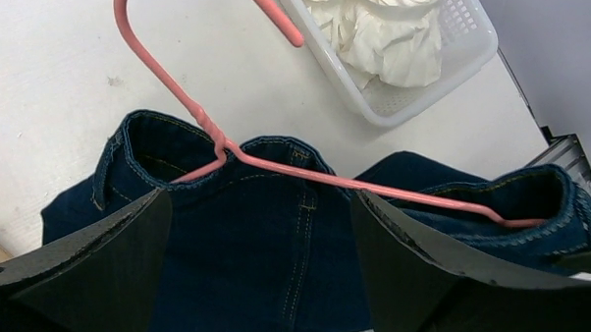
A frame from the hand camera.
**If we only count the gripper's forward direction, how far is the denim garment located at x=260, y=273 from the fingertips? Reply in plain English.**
Along the gripper's pointing direction, the denim garment located at x=260, y=273 lies ahead of the fingertips by 1.1 in.

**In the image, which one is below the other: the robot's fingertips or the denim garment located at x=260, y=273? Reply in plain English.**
The denim garment located at x=260, y=273 appears below the robot's fingertips in the image.

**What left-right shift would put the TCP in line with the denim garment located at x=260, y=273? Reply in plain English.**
In the left-right direction, the denim garment located at x=260, y=273 is displaced from the claw by 0.2 in to the left.

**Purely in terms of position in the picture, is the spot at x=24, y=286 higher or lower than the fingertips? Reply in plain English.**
In the picture, the spot at x=24, y=286 appears lower than the fingertips.

